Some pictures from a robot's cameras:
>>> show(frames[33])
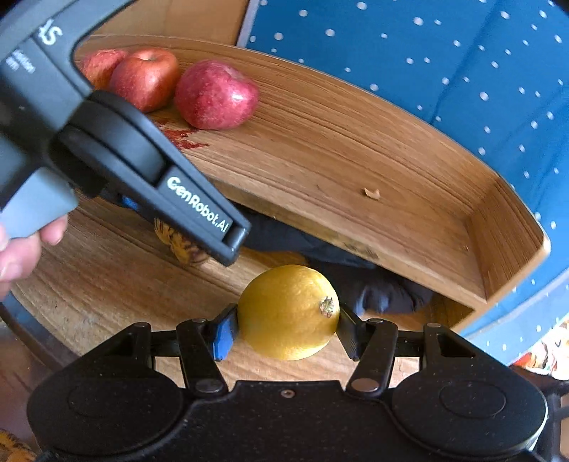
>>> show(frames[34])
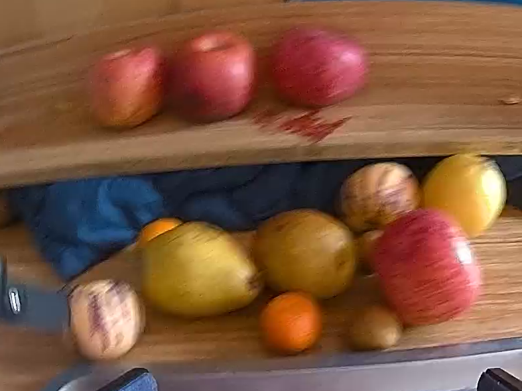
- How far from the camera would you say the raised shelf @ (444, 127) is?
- 12.7 inches.
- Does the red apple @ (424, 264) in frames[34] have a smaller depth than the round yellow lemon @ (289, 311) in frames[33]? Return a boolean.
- False
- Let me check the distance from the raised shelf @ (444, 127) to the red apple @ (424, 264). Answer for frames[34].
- 5.1 inches.
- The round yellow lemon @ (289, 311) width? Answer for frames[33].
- 1.9 inches.
